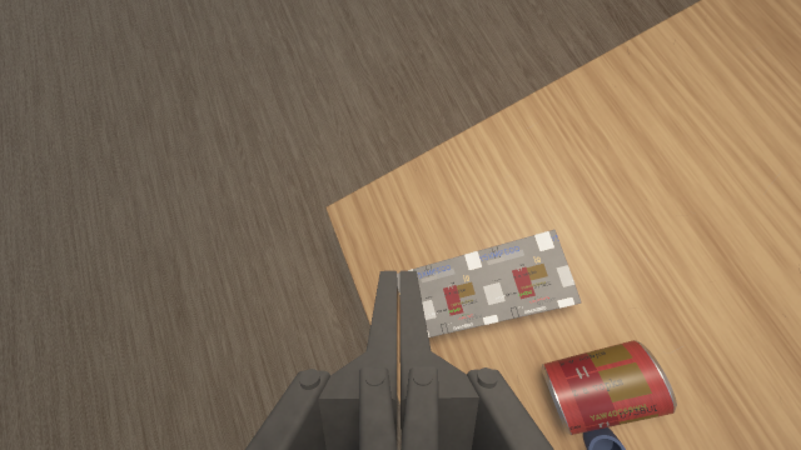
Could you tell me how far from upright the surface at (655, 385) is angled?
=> about 89°
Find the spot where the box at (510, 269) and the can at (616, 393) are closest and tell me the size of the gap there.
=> about 57 mm
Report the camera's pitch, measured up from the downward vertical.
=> about 20°
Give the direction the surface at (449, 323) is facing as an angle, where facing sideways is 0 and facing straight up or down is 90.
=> about 90°
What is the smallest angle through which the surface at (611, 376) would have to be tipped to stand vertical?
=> about 63°
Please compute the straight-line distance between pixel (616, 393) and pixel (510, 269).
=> about 157 mm
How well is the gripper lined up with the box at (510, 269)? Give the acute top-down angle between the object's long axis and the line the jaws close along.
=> about 14°
